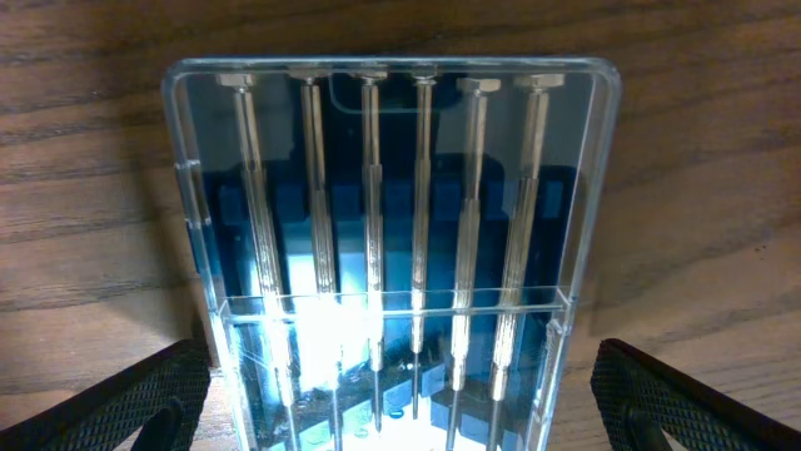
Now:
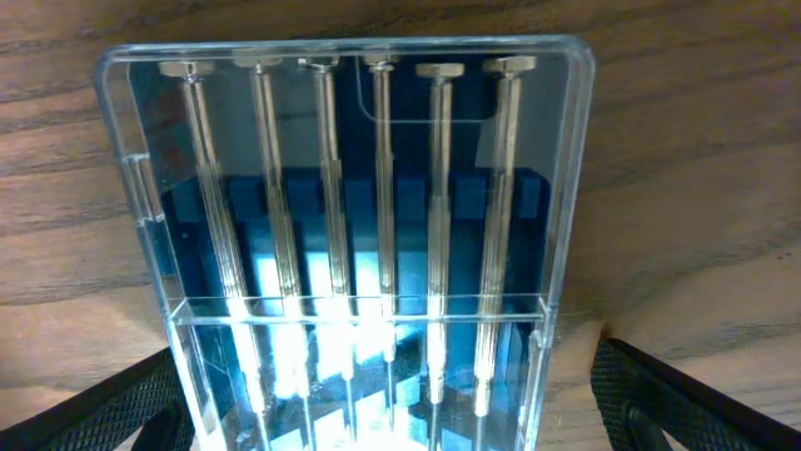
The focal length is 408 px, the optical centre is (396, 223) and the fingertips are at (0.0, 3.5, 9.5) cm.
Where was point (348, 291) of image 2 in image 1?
[381, 287]
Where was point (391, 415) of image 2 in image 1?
[414, 403]
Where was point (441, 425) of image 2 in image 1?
[461, 410]
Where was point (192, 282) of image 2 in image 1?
[227, 283]
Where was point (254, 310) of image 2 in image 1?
[290, 307]
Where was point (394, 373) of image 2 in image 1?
[420, 364]
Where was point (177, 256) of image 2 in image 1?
[219, 258]
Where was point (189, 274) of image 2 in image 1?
[226, 276]
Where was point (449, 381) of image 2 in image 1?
[469, 369]
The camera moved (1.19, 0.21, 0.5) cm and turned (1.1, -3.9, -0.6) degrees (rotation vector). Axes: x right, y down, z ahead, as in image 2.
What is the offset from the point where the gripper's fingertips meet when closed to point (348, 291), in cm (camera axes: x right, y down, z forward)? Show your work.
Same point in image 1: (381, 287)
Lens distortion: small
Corrected for the turn = (381, 287) rotated by (-1.1, 3.9, 0.6) degrees = (408, 295)
Shift in x = 408 - 348 = 60 px
Pixels from centre = 408 - 396 = 12 px
Depth = (focal length × move right - pixels from centre × move ahead) / shift = (408 × 1.19 - 12 × 0.5) / 60 = (485.52 - 6) / 60 = 479.52 / 60 = 8.0 cm
Right of the camera = (x - centre x) × depth / focal length = (348 - 396) × 8.0 / 408 = -0.9 cm
Down from the camera = (y - centre y) × depth / focal length = (291 - 223) × 8.0 / 408 = 1.3 cm
Offset = (right, down, depth) - fingertips = (-0.9, 1.3, 8.0) - (0.0, 3.5, 9.5) = (-0.9, -2.2, -1.5) cm
If I closed now, would that point be between the fingertips? no
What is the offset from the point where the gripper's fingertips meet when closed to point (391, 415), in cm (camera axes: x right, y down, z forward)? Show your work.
Same point in image 1: (414, 403)
Lens distortion: small
Corrected for the turn = (414, 403) rotated by (-1.1, 3.9, 0.6) degrees = (440, 414)
Shift in x = 440 - 391 = 49 px
Pixels from centre = 440 - 396 = 44 px
Depth = (focal length × move right - pixels from centre × move ahead) / shift = (408 × 1.19 - 44 × 0.5) / 49 = (485.52 - 22) / 49 = 463.52 / 49 = 9.5 cm
Right of the camera = (x - centre x) × depth / focal length = (391 - 396) × 9.5 / 408 = -0.1 cm
Down from the camera = (y - centre y) × depth / focal length = (415 - 223) × 9.5 / 408 = 4.5 cm
Offset = (right, down, depth) - fingertips = (-0.1, 4.5, 9.5) - (0.0, 3.5, 9.5) = (-0.1, 1.0, 0.0) cm
If I closed now, would that point be between the fingertips? yes
